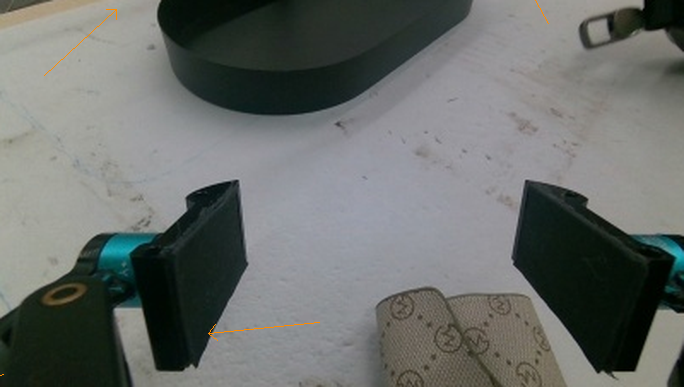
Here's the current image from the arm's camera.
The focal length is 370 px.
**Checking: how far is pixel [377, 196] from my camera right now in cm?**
18.9 cm

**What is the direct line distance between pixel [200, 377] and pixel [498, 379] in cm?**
9.8 cm

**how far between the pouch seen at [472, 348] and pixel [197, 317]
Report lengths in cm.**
7.9 cm

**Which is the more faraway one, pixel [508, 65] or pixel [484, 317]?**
pixel [508, 65]

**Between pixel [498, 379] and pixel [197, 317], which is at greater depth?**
pixel [498, 379]

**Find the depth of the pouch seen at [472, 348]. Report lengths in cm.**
11.0 cm

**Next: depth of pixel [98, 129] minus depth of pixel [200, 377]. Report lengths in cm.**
8.1 cm

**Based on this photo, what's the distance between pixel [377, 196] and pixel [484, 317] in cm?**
8.4 cm

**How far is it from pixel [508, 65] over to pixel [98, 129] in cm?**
28.5 cm

